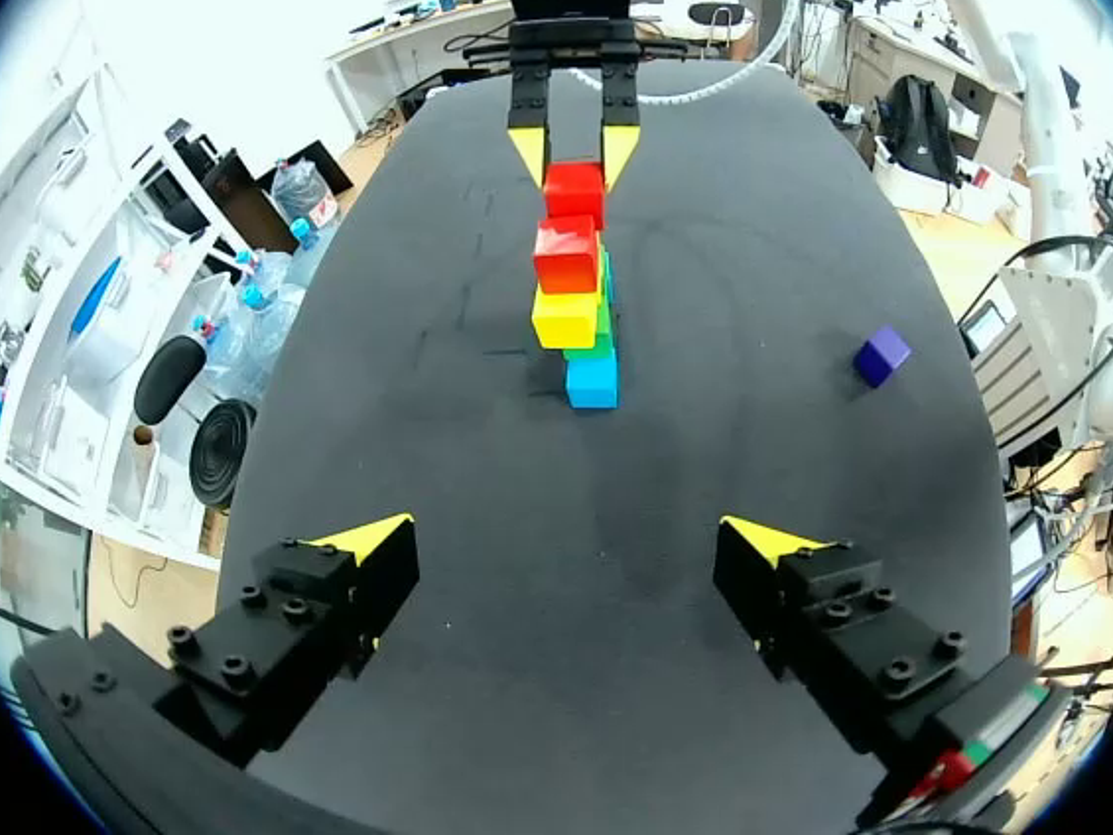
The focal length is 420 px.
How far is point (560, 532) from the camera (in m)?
0.246
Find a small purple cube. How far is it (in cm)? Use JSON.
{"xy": [885, 351], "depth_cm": 23.2}
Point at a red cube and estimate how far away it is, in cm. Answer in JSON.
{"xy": [566, 255], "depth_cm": 19.9}
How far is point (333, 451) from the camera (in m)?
0.300
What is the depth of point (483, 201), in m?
0.427
